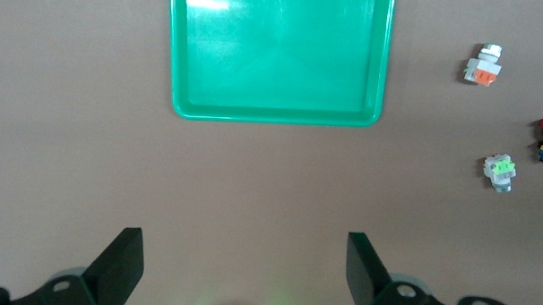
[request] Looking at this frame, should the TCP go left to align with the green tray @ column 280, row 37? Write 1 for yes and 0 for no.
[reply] 0
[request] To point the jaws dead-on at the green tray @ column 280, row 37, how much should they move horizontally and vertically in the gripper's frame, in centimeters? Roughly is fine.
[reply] 3 centimeters right, 16 centimeters up.
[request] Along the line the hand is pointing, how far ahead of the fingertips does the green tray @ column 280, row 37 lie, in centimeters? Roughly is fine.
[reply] Approx. 40 centimeters.
